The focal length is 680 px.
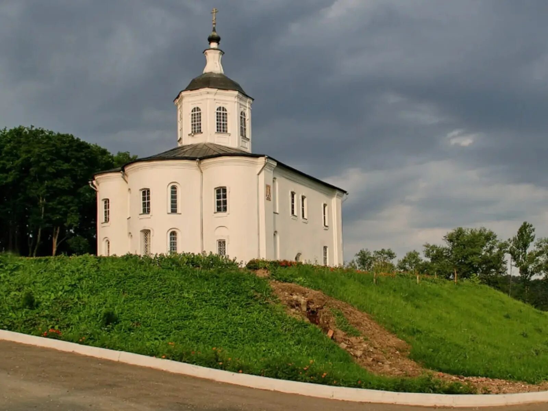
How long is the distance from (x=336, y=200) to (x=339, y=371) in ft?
90.8

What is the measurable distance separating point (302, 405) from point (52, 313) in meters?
7.29

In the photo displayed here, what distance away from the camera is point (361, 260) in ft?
232

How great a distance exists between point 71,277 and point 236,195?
40.0 feet

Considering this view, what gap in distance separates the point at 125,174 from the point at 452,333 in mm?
18172

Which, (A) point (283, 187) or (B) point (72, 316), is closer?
(B) point (72, 316)

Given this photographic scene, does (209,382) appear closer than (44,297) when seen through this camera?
Yes

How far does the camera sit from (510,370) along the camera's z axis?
1570 cm

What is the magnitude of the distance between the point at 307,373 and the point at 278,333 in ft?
11.2

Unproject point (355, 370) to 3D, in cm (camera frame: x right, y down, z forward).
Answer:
(159, 324, 1342)

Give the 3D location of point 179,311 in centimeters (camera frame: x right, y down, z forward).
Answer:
(-224, 252, 1633)

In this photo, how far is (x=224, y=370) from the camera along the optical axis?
12266 millimetres

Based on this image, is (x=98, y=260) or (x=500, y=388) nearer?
(x=500, y=388)

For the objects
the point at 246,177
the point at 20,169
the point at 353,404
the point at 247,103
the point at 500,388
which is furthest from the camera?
the point at 20,169

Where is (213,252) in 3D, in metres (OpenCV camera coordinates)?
(-2.57, 2.01, 29.25)

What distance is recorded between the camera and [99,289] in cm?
1720

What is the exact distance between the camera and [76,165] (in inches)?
1670

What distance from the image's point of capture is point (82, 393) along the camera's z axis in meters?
10.2

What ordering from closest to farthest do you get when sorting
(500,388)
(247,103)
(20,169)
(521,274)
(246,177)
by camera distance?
(500,388) < (246,177) < (247,103) < (20,169) < (521,274)

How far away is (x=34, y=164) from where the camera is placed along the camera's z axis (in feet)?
136

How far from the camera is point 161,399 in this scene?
10.2 metres

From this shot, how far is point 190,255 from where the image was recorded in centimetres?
2095

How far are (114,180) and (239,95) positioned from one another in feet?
24.6
